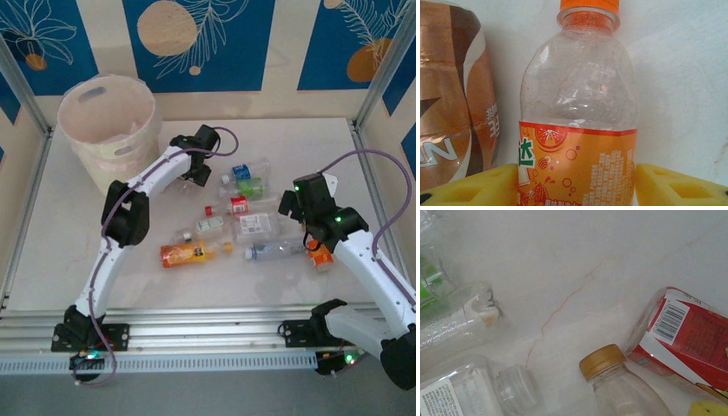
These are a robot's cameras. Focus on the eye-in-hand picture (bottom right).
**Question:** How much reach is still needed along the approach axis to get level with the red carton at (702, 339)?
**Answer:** Approx. 4.2 in.

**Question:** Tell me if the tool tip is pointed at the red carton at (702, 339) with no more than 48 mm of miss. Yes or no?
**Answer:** No.

